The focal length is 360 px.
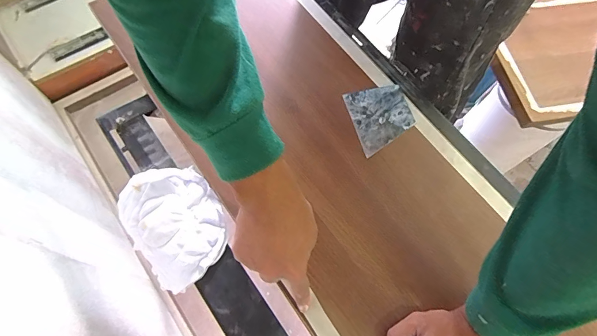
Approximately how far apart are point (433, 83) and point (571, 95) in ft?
0.85

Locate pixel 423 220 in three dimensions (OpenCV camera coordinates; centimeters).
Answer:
(17.7, 7.4, 51.1)

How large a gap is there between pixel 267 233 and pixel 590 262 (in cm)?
25.0

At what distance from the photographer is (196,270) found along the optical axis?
1.537ft

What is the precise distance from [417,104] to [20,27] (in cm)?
122.7

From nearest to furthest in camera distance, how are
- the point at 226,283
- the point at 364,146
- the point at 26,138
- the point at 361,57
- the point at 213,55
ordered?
the point at 213,55
the point at 226,283
the point at 364,146
the point at 361,57
the point at 26,138

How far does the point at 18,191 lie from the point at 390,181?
22.97 inches

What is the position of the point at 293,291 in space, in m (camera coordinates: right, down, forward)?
(-0.006, 0.143, 0.416)

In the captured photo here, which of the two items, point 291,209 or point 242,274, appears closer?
point 291,209

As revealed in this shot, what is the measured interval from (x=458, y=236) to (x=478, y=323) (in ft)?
0.42

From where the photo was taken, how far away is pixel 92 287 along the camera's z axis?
1.936 feet

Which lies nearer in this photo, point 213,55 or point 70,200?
point 213,55

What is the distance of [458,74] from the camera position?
2.025ft

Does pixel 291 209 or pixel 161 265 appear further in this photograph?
pixel 161 265

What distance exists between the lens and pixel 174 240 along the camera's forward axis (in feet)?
1.57

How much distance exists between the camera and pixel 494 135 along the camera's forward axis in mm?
974

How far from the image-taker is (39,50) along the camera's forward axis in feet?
3.61

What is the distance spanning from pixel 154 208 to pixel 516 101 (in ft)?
2.20

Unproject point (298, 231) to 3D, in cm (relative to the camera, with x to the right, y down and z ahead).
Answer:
(0.0, 6.3, 35.4)

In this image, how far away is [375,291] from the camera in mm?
463

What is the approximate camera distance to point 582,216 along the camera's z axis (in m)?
0.25

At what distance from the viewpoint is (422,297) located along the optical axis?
462 millimetres

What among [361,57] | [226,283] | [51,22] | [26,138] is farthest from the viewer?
[51,22]
